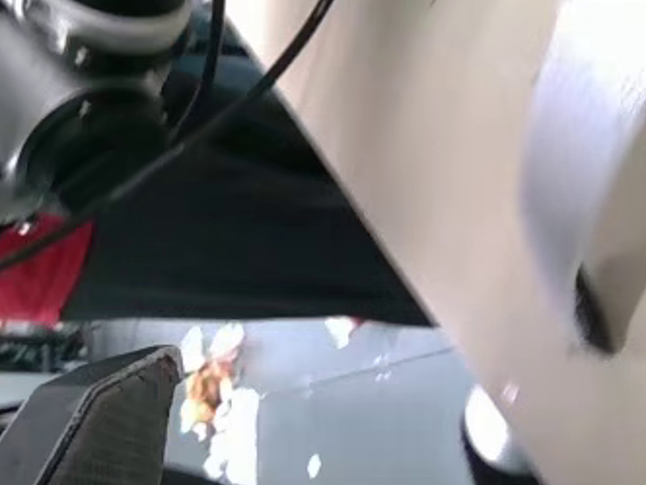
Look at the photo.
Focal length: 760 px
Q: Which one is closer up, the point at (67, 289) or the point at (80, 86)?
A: the point at (80, 86)
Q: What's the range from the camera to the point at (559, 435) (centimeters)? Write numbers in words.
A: eighteen centimetres
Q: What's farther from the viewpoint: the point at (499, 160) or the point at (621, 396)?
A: the point at (499, 160)
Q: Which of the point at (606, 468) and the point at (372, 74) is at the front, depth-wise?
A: the point at (606, 468)
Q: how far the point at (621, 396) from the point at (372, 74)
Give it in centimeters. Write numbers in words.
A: seventeen centimetres
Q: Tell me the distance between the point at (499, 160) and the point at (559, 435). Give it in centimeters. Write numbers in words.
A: eight centimetres
